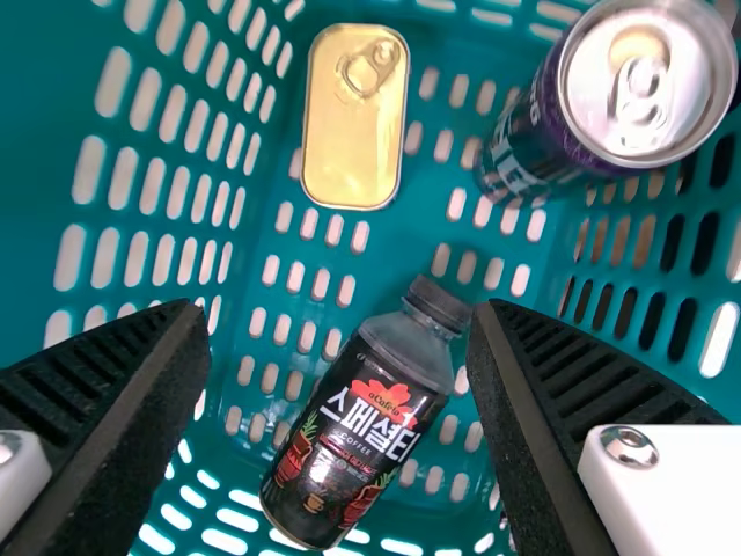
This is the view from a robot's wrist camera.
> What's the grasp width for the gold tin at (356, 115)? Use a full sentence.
The gold tin at (356, 115) measures 56 mm across.
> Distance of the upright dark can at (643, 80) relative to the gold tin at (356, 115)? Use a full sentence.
The upright dark can at (643, 80) lies at a distance from the gold tin at (356, 115) of about 144 mm.
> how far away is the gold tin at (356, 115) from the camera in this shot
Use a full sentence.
In camera coordinates, the gold tin at (356, 115) has a depth of 248 mm.
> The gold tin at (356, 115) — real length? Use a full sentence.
Taking its longest dimension, the gold tin at (356, 115) measures about 101 mm.
